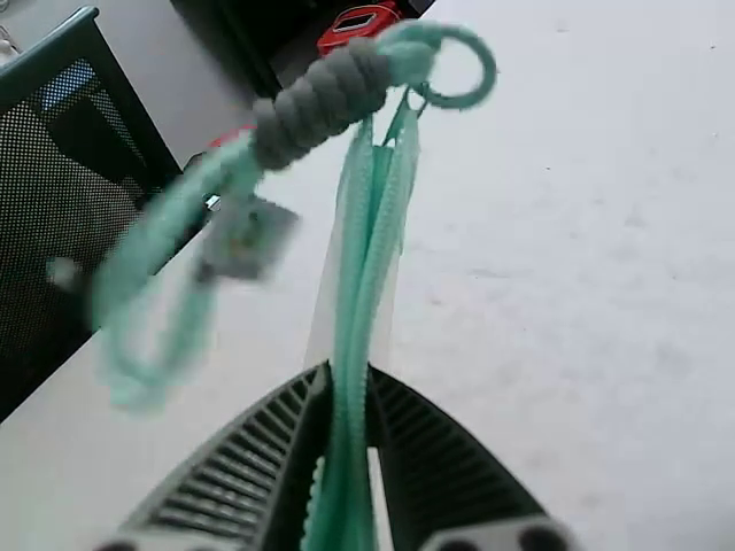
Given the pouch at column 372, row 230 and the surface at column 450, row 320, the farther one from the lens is the surface at column 450, row 320.
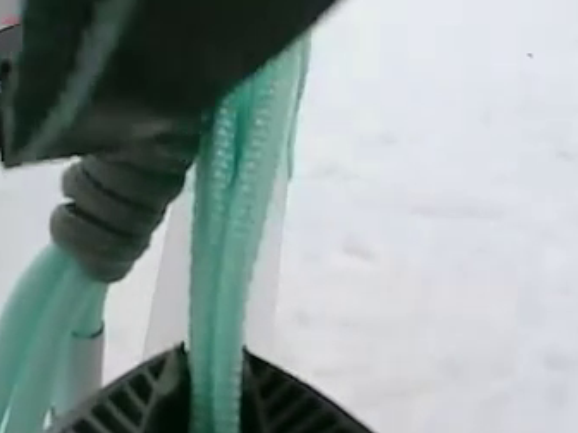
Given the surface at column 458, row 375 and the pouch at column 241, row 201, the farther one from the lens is the surface at column 458, row 375.
